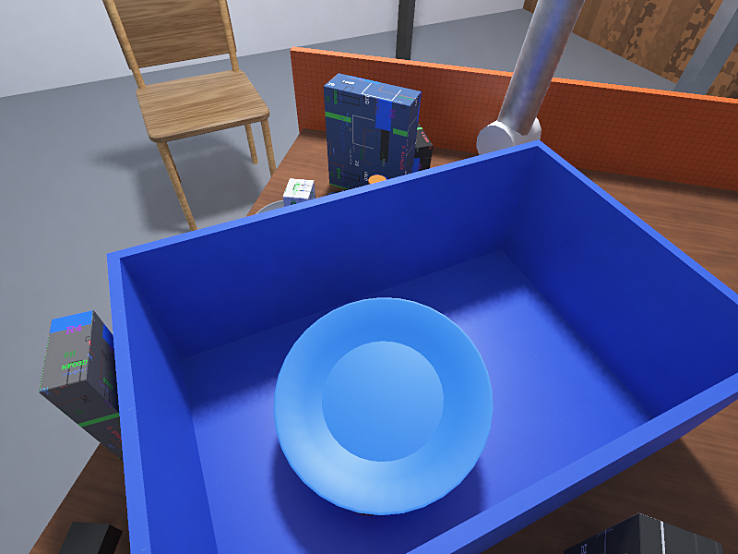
What's the depth of the box at (369, 129) in this frame (cm)?
Answer:
Around 78.8 cm
Which is nearer in depth, point (447, 194) or the plate at (383, 406)?
Answer:
The plate at (383, 406)
So how far away from us is point (581, 241) in this picture (cm)?
Answer:
Around 61.6 cm
